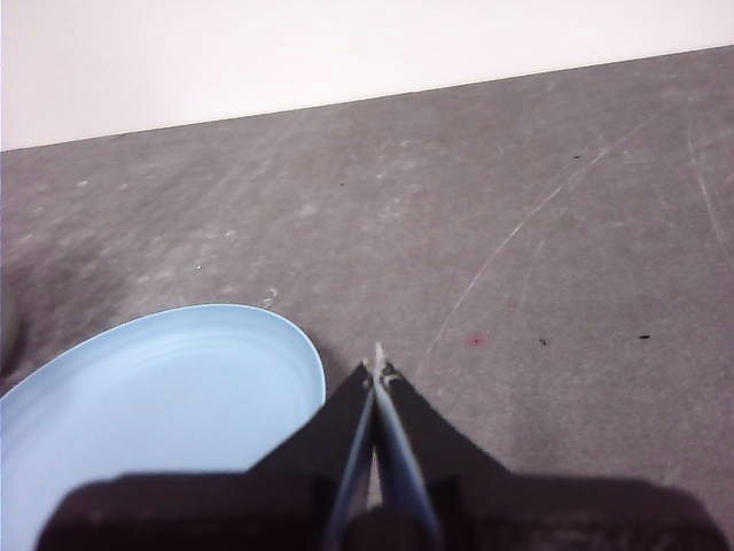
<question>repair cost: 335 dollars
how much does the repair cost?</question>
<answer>335 dollars</answer>
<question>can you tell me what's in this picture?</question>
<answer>a dark gripper points out over a scuffed grey surface, with part of a smooth rounded dish to one side and a pale area behind.</answer>
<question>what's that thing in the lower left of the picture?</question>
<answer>it's a light blue plate or shallow dish, partly cut off by the edge.</answer>
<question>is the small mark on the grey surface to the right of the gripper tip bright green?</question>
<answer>no, it's reddish</answer>
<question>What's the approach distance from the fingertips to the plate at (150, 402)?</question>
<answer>14.4 cm.</answer>
